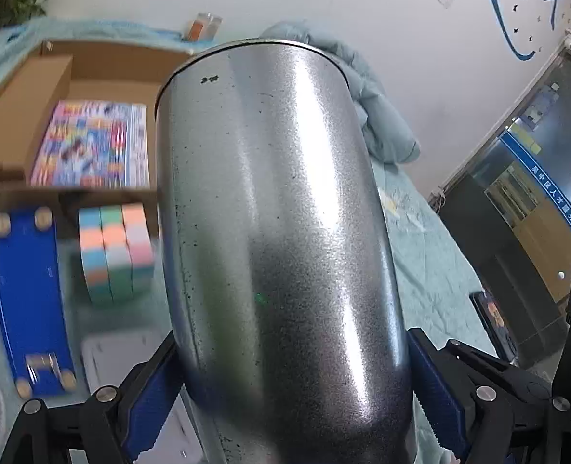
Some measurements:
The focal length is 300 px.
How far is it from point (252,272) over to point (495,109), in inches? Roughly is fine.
Around 92 inches, point to point.

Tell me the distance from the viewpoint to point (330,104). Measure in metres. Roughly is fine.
Looks like 0.11 metres.

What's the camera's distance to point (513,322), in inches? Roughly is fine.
70 inches from the camera.

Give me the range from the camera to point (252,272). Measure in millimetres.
That's 87 millimetres.

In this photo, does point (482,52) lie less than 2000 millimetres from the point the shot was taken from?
yes

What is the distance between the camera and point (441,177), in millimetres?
I'd estimate 2109 millimetres.

